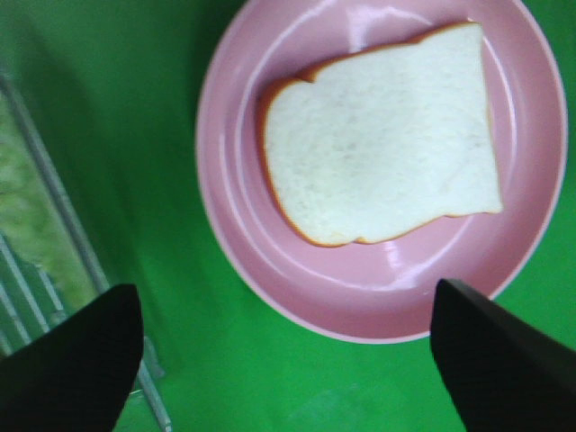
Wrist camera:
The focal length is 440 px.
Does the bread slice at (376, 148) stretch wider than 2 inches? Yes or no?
yes
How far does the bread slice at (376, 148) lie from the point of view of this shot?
22.8 centimetres
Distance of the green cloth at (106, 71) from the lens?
21.5 centimetres
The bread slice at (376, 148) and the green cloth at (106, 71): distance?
13.8 centimetres
